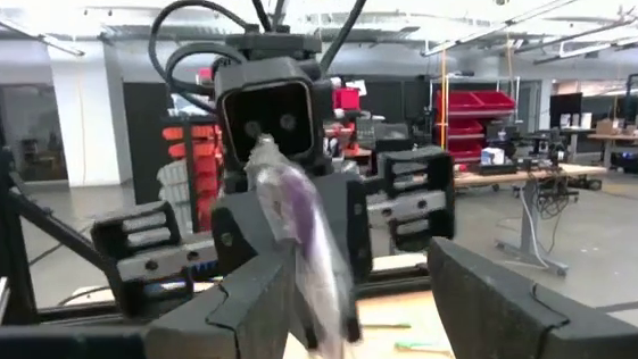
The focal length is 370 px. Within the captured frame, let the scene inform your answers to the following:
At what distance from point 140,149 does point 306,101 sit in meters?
4.103

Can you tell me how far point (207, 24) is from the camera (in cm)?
475.0

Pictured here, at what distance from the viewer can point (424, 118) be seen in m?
4.891

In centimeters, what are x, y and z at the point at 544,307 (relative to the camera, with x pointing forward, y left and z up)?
(6.2, -3.9, -2.2)

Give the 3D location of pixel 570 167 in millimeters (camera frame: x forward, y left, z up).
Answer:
(2583, -1791, 85)

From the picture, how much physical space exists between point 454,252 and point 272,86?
0.133 m

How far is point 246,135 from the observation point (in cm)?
19.8

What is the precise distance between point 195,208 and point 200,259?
2.418m

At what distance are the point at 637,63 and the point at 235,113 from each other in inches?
277.69

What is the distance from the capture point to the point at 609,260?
2750mm

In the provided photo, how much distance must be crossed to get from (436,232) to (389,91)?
5110mm

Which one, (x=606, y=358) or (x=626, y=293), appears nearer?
(x=606, y=358)

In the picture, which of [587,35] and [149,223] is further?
[587,35]

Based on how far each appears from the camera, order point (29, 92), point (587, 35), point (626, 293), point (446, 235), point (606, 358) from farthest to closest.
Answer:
point (587, 35), point (29, 92), point (626, 293), point (446, 235), point (606, 358)

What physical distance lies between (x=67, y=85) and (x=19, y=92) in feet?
1.881

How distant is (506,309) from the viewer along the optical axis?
66 mm

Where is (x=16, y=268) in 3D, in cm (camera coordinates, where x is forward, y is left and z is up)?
(52.8, 43.5, -12.8)

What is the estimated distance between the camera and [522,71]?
17.156 feet

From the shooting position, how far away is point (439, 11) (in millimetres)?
4801

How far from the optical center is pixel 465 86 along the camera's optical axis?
523.1 cm

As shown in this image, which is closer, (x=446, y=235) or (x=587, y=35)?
(x=446, y=235)

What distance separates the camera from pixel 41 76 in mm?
4727

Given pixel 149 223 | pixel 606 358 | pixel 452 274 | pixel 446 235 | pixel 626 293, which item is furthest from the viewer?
pixel 626 293
